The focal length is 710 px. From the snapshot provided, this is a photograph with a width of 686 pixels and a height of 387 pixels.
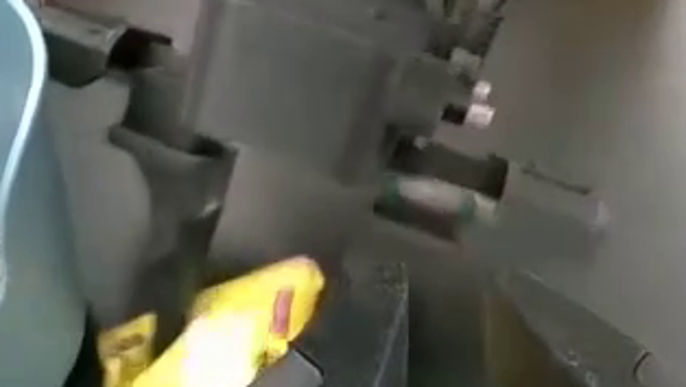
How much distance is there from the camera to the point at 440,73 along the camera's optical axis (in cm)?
15.7

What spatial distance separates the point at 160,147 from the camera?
8.52 inches

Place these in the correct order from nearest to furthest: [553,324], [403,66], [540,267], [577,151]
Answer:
[553,324], [403,66], [540,267], [577,151]

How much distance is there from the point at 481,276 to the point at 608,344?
19.6cm

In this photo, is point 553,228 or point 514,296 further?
point 553,228

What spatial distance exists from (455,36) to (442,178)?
49mm

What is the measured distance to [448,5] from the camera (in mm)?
180

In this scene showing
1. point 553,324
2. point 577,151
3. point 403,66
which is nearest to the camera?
point 553,324

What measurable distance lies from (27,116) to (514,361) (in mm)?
116

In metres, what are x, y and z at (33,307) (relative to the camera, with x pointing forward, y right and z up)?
(0.187, -0.080, -0.029)

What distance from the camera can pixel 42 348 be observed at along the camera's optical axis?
20.4 cm

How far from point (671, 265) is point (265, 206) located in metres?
0.164

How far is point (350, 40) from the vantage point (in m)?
0.148

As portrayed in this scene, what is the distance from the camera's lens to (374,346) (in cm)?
7.6

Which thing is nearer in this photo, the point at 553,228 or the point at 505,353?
the point at 505,353

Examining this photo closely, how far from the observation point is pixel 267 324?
23.3 cm

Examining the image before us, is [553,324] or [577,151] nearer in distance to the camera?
[553,324]

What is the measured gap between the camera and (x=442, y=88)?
15.9 cm

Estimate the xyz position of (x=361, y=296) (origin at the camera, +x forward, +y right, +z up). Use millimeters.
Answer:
(91, 3, -13)

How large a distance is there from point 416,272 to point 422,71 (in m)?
0.130

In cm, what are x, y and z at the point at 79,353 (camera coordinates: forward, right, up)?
(24.3, -8.8, -5.3)

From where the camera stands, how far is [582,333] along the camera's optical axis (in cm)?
7.8
